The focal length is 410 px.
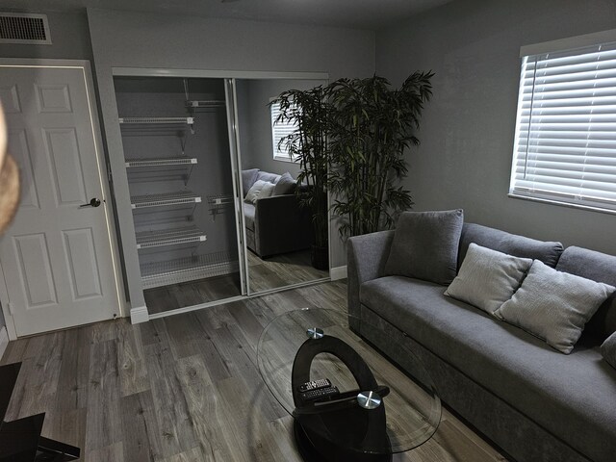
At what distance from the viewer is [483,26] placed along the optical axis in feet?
9.54

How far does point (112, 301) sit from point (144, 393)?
4.11ft

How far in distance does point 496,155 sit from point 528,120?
1.04 ft

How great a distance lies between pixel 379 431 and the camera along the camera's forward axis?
167 cm

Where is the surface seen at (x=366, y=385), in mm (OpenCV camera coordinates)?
(276, 732, 1962)

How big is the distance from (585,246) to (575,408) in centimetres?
120

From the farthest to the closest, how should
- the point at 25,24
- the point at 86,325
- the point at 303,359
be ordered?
the point at 86,325 → the point at 25,24 → the point at 303,359

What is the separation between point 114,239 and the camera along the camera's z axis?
3443mm

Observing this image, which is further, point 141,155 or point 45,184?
point 141,155

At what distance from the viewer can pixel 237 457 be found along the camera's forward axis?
79.9 inches

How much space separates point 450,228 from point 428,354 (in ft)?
2.99

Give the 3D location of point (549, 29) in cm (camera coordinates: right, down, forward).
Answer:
(146, -122, 251)

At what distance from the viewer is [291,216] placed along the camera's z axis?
4.58m

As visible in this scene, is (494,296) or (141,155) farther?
(141,155)

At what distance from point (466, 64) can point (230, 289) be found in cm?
284

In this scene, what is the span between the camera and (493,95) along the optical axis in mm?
2916

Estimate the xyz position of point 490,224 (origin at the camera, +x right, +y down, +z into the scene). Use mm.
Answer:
(1360, -47, 3088)

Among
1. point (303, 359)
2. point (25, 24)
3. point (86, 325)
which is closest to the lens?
point (303, 359)

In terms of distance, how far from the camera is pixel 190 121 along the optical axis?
3789mm

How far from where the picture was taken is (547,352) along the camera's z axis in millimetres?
1940

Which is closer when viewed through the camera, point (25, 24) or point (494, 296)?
point (494, 296)

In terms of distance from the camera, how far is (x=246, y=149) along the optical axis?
3852mm

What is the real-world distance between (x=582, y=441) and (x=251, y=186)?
329cm
